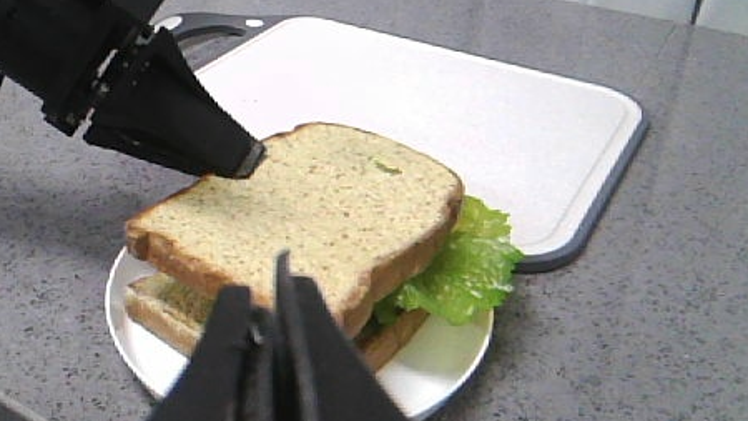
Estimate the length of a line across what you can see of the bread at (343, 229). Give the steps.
Physical size ~ 12.1 cm
Opposite edges: (188, 187), (434, 254)
Size in the image = sqrt((434 - 188)**2 + (254 - 187)**2) = 255 px
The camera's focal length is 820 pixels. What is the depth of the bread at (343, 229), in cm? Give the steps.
Depth = focal length * physical size / size in the image = 820 * 12.1 / 255 = 38.9 cm
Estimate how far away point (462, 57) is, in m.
0.656
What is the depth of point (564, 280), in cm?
42.8
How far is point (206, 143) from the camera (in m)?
0.384
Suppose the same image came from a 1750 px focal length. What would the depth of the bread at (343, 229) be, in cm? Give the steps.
Depth = focal length * physical size / size in the image = 1750 * 12.1 / 255 = 83.0 cm
